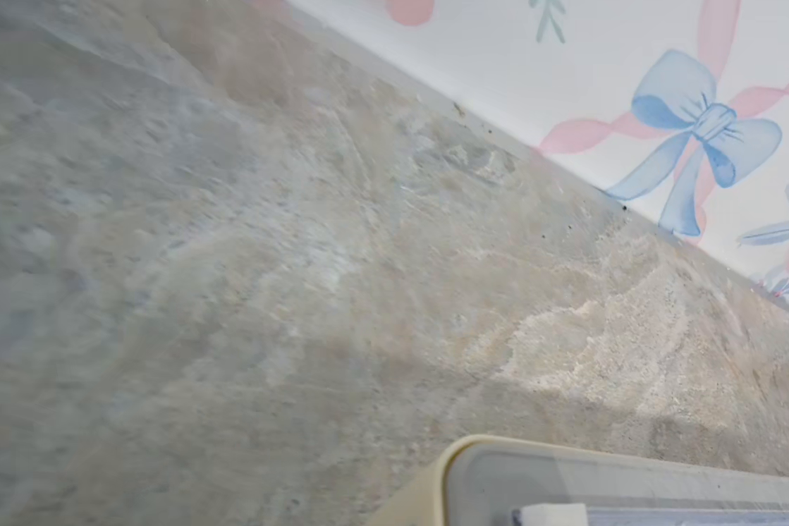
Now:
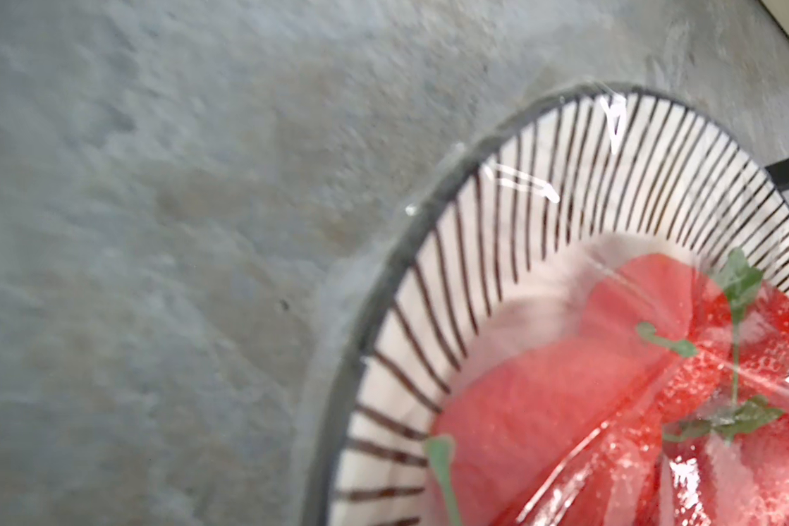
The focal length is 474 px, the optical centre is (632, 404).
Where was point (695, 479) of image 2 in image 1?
out of view
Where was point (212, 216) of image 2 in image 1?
out of view
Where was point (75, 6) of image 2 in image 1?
out of view
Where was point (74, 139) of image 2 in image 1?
out of view
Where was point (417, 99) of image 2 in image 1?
out of view
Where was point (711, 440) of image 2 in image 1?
out of view
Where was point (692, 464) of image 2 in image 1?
out of view
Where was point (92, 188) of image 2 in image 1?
out of view
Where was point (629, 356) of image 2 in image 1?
out of view
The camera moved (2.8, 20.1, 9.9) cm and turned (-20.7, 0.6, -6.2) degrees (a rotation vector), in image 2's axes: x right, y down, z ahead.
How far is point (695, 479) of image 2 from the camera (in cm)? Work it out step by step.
Match in image 1: out of view, so can't triangulate
Estimated depth ≈ 10.8 cm
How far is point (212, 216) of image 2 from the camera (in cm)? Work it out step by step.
Match in image 1: out of view, so can't triangulate
Estimated depth ≈ 7.7 cm
